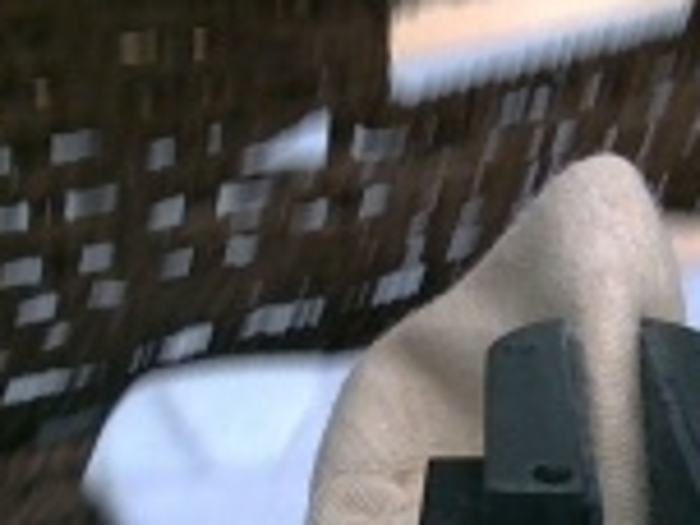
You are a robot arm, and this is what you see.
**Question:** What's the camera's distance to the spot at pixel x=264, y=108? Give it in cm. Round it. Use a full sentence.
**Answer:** The spot at pixel x=264, y=108 sits 20 centimetres from the camera.

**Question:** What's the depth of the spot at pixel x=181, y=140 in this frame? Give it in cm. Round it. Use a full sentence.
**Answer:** The camera is separated from the spot at pixel x=181, y=140 by 19 centimetres.

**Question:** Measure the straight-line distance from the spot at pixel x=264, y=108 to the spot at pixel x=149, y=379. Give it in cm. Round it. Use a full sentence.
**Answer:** The distance of the spot at pixel x=264, y=108 from the spot at pixel x=149, y=379 is about 6 centimetres.

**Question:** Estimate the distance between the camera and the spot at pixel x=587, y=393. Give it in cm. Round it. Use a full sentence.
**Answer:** The distance from the camera to the spot at pixel x=587, y=393 comes out to 10 centimetres.

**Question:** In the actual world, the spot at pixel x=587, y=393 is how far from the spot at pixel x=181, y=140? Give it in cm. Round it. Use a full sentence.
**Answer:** From the spot at pixel x=587, y=393 to the spot at pixel x=181, y=140 it is 12 centimetres.

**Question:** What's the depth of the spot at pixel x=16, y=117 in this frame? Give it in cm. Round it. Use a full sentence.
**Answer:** From the lens, the spot at pixel x=16, y=117 is about 18 centimetres away.

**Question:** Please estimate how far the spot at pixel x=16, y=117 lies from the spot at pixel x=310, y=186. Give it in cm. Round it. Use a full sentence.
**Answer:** Going straight from the spot at pixel x=16, y=117 to the spot at pixel x=310, y=186 covers 6 centimetres.

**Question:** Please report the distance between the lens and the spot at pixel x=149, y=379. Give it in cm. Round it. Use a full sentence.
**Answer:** In camera coordinates, the spot at pixel x=149, y=379 has a depth of 22 centimetres.

